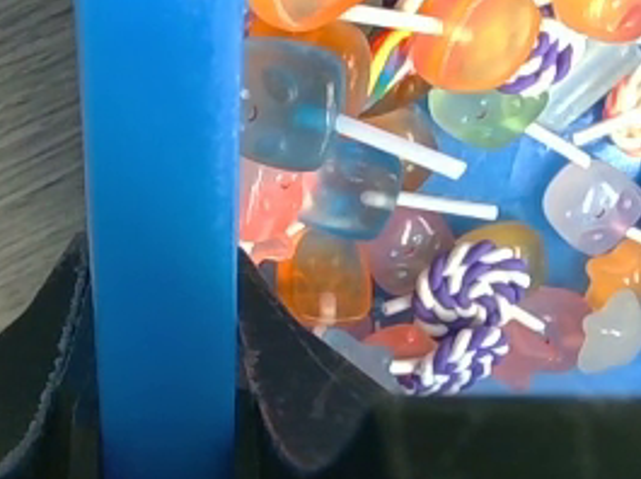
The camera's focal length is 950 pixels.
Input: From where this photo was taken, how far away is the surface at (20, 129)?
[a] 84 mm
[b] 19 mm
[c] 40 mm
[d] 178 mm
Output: d
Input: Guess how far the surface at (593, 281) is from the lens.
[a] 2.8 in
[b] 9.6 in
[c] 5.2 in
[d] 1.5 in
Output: b
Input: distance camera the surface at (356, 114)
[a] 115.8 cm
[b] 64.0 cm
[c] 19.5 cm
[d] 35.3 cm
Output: c
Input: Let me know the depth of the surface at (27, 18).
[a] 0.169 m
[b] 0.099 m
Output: a
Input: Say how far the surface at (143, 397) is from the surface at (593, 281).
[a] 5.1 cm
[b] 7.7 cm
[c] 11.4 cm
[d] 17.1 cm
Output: d
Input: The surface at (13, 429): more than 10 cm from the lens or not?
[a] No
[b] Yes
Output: a
